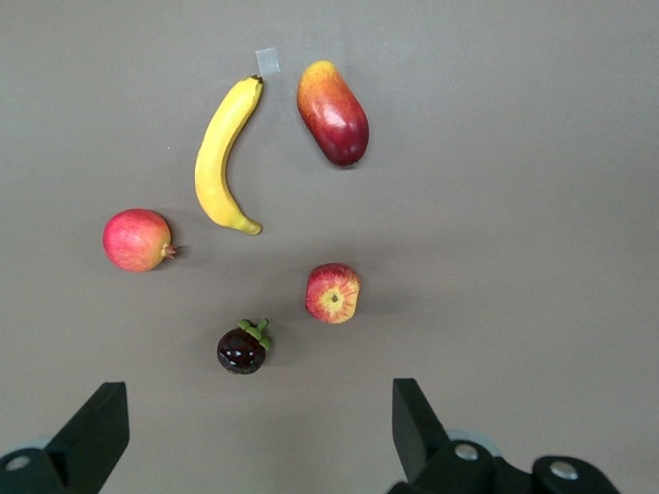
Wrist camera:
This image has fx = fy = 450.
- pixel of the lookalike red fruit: (x=138, y=239)
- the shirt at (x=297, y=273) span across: Not in frame
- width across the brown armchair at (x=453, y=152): Brown armchair not visible
